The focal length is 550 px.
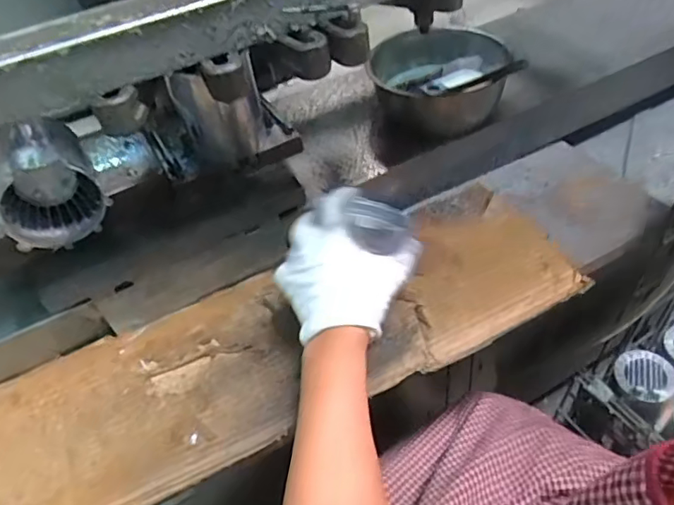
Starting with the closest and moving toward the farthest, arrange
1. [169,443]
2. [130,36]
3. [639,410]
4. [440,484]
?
[130,36]
[169,443]
[440,484]
[639,410]

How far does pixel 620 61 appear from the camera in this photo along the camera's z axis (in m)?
0.774

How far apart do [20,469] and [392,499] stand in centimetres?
39.2

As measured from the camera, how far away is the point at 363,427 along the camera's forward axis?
0.427 meters

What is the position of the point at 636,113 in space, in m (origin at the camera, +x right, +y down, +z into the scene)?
(0.476, -0.221, 0.848)

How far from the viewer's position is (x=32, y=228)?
559 millimetres

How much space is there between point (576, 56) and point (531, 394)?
76.2cm

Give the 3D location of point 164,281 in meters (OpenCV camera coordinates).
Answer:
(-0.185, 0.032, 0.602)

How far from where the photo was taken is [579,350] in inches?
46.12

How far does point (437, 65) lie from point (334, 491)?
0.580m

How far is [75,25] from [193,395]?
34.1 cm

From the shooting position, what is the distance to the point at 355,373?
45.0 centimetres

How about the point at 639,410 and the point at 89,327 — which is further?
the point at 639,410

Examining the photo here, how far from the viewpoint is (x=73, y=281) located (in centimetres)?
56.9

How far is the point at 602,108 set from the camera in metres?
0.788

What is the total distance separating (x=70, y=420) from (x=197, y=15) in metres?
0.404

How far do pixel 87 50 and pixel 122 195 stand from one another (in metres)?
0.226

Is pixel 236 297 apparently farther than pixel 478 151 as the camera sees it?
No

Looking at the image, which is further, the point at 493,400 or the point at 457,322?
the point at 493,400

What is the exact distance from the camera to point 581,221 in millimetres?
629

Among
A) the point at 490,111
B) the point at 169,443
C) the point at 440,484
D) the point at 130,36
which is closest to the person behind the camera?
the point at 130,36

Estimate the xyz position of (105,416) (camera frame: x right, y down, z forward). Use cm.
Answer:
(-22.7, 16.1, 55.4)

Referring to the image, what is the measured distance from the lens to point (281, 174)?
2.059 ft
